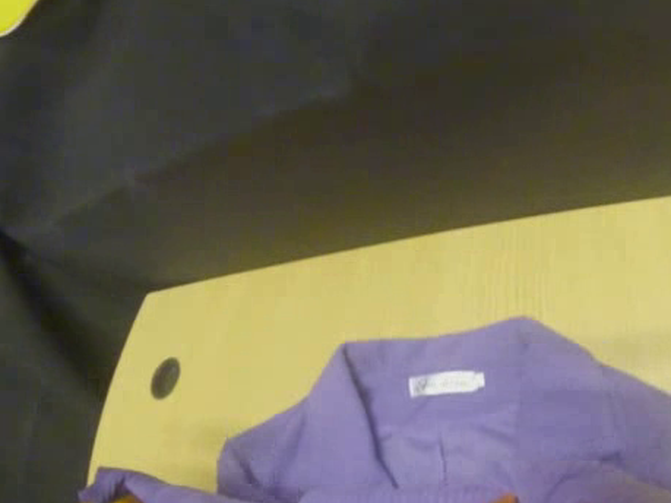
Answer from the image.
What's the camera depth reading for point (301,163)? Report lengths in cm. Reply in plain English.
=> The depth is 39.7 cm.
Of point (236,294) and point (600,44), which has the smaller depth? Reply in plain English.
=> I'd say point (600,44).
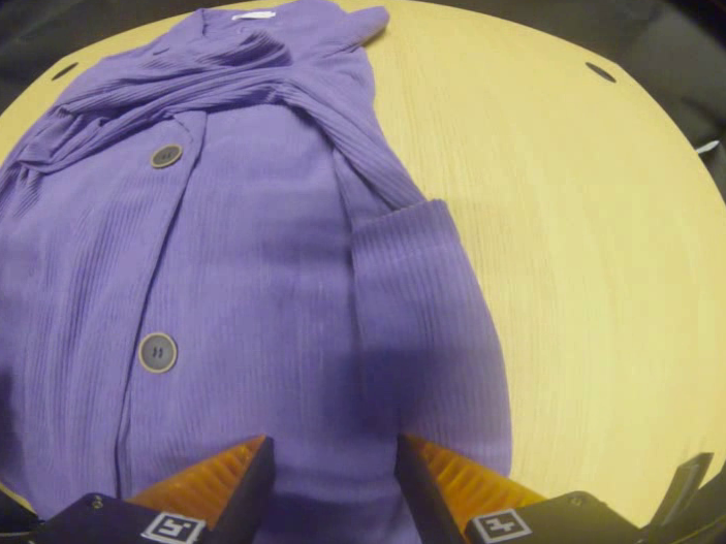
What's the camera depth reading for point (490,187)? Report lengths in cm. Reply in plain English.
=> The depth is 17.9 cm.
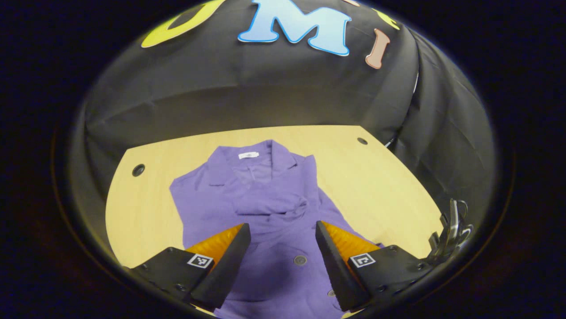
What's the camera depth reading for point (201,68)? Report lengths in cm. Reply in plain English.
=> The depth is 30.8 cm.
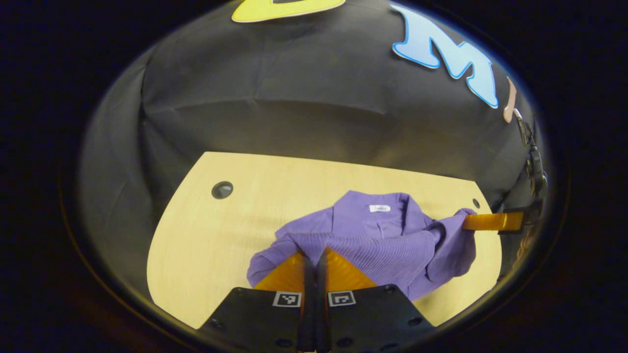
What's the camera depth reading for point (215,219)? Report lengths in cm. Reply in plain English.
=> The depth is 29.5 cm.
